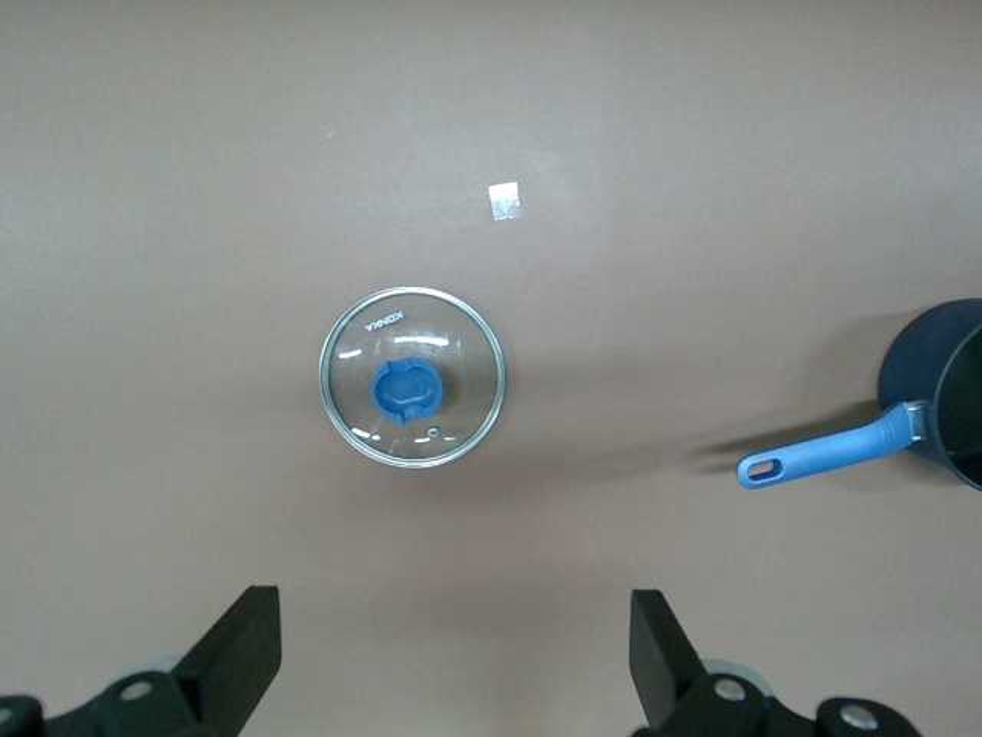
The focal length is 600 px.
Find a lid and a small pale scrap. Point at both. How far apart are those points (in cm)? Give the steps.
Lid: at (410, 378), depth ≈ 50.7 cm
Small pale scrap: at (507, 201), depth ≈ 52.7 cm
Difference in the image plane ≈ 17.7 cm
Depth difference = 52.7 - 50.7 = 2.0 cm
Straight-line distance = √(difference in the image plane² + depth difference²) = √(17.7² + 2.0²) = 17.8 cm
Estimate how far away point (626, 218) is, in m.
0.531
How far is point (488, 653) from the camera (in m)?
0.616
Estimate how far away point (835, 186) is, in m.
0.527
